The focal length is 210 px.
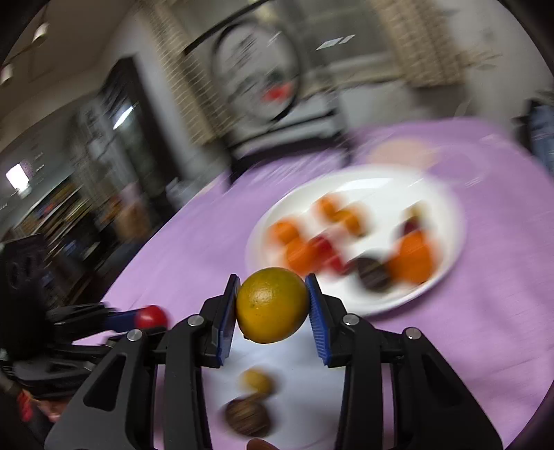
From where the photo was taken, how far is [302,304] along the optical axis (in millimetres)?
99

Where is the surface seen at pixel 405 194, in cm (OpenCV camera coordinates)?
(18.5, -4.6, 25.7)

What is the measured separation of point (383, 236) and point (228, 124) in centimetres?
115.9

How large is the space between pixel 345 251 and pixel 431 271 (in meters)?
0.112

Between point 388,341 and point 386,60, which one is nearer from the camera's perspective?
point 388,341

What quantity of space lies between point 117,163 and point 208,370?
7.417 ft

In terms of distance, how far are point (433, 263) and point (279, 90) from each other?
0.457 metres

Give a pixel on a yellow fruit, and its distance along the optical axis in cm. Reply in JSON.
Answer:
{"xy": [258, 380], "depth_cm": 13.9}

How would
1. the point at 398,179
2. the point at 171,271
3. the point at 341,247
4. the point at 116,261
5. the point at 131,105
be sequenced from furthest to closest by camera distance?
the point at 116,261 > the point at 131,105 > the point at 171,271 > the point at 398,179 > the point at 341,247

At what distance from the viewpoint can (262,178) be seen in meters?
0.529

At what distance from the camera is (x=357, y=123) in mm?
954

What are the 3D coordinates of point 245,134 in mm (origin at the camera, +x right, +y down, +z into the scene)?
(-181, -572, 1229)

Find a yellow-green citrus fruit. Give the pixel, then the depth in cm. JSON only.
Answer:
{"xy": [273, 305], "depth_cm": 9.4}

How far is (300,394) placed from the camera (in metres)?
0.134

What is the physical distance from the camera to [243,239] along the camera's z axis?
34.9 cm

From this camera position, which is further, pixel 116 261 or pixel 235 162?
pixel 116 261

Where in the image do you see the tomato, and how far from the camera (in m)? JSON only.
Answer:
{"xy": [152, 317], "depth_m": 0.136}

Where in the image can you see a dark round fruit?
[248,417]

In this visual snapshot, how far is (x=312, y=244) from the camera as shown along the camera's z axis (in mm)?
220

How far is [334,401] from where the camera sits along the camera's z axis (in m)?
0.119

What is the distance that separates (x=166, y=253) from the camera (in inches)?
16.16
